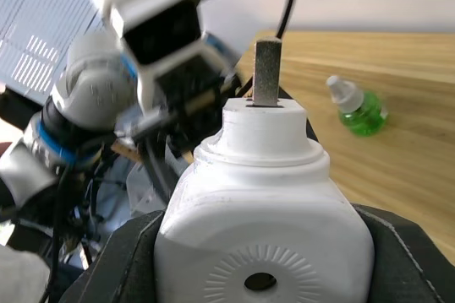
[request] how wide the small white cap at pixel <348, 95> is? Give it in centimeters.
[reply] 2.7cm
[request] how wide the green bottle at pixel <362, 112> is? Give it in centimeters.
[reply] 3.7cm
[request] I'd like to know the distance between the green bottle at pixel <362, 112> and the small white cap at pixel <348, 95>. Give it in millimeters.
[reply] 28mm
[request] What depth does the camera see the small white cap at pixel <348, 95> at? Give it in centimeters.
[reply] 33.7cm
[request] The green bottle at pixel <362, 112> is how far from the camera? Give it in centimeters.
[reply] 34.9cm
